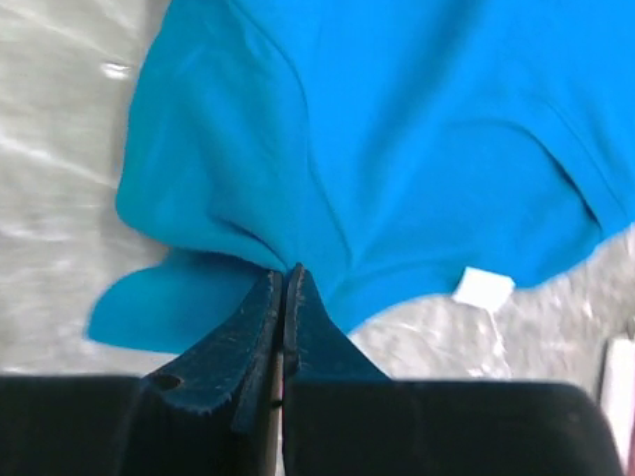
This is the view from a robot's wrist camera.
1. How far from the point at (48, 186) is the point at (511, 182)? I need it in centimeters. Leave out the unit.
23.0
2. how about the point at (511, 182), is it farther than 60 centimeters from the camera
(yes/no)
No
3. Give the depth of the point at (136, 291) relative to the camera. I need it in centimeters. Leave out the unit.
24.7
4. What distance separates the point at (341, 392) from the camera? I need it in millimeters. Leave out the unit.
34
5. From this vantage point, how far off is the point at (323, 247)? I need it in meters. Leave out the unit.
0.256
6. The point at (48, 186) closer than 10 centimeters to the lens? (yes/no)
No
